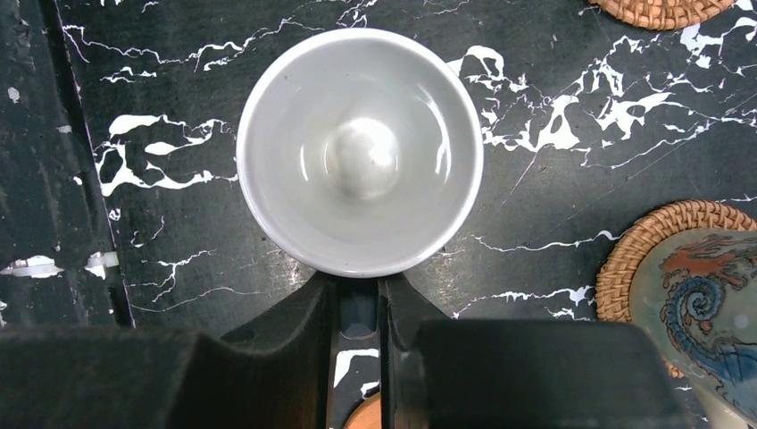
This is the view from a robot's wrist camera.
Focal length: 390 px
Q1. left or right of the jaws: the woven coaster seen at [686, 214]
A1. That's right.

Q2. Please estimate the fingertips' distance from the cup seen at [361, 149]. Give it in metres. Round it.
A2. Close to 0.04 m.

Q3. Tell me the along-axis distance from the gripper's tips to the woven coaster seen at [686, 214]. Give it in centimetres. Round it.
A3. Approx. 5 cm.

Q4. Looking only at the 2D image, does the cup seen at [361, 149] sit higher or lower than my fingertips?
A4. In the 2D image, the cup seen at [361, 149] appears higher than the fingertips.

